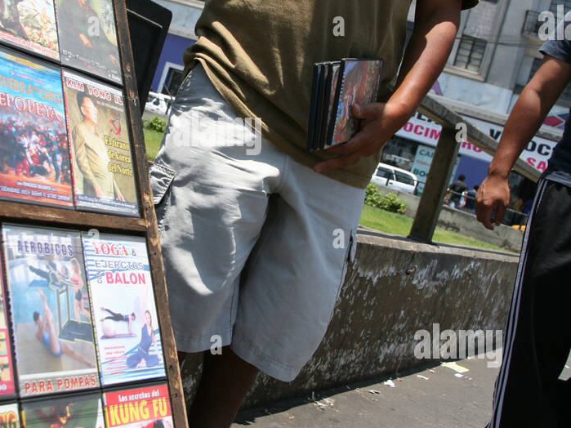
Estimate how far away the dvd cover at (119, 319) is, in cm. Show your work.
Edges: (112, 235), (131, 382)
Actual span ≈ 26.1 cm
Span in the image = √((131 - 112)² + (382 - 235)²) = 148 px
Focal length ≈ 760 px
Depth = focal length × actual span / span in the image = 760 × 26.1 / 148 = 134.0 cm
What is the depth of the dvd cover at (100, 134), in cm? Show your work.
Edges: (92, 80), (106, 211)
Actual span ≈ 25.4 cm
Span in the image = √((106 - 92)² + (211 - 80)²) = 132 px
Depth = focal length × actual span / span in the image = 760 × 25.4 / 132 = 146.2 cm
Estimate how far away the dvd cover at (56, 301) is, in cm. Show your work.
Edges: (40, 228), (60, 392)
Actual span ≈ 26.0 cm
Span in the image = √((60 - 40)² + (392 - 228)²) = 165 px
Depth = focal length × actual span / span in the image = 760 × 26.0 / 165 = 119.8 cm
